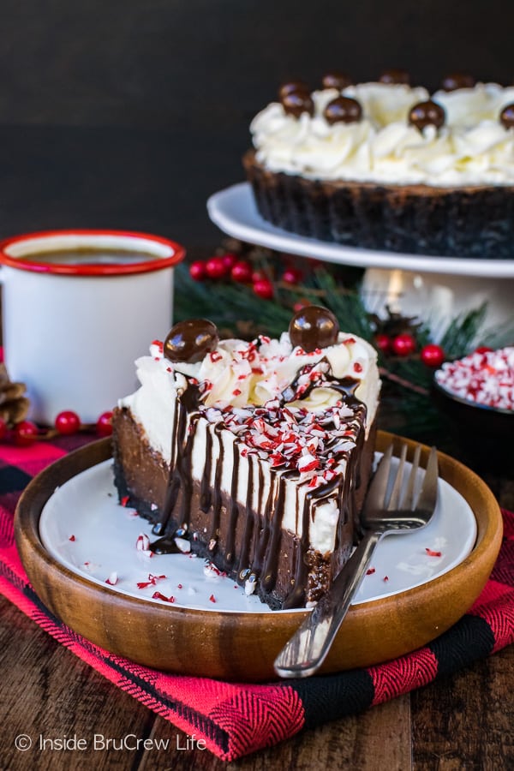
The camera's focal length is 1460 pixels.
The image puts the white ceramic plate at (200, 587) at a depth of 24 inches.
In camera coordinates, the spot at pixel (300, 494) has a depth of 22 inches.
The wooden bowl at (251, 630) sits 21 inches from the camera.
The camera sees the silver fork at a depth of 23 inches.
The spot at pixel (47, 498) appears at a camera distance of 25 inches.
The camera is separated from the spot at pixel (128, 412) by 26 inches.
A string stretched from the spot at pixel (300, 494) to the spot at pixel (9, 271) would measure 11 inches.
The spot at pixel (128, 412) and the wooden bowl at (251, 630) sit about 6 inches from each other.
